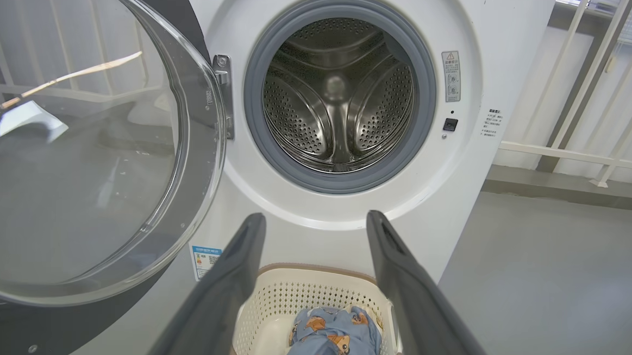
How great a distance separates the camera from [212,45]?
410mm

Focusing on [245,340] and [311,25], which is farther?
[245,340]

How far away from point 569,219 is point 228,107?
1431mm

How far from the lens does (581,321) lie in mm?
654

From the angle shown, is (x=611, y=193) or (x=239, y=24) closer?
(x=239, y=24)

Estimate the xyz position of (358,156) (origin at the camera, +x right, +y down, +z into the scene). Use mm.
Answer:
(83, -40, 515)

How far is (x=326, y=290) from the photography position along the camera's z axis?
0.574 metres

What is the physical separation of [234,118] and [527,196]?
1.438 meters

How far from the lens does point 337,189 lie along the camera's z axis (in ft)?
1.728

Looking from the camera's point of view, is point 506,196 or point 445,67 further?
point 506,196

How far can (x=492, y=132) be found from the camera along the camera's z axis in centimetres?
43.9

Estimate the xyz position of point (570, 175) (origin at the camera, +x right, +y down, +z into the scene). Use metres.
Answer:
(1.395, -0.009, 1.374)

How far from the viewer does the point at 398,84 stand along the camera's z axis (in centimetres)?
43.8

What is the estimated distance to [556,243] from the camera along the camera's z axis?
3.122 ft

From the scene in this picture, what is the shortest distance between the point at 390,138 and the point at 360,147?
6.0cm

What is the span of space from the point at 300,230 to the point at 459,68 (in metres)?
0.409

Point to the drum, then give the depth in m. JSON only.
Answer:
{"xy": [338, 93], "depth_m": 0.467}

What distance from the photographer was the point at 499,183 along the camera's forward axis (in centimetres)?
127.8

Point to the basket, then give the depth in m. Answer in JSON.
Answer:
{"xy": [281, 304], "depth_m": 0.585}
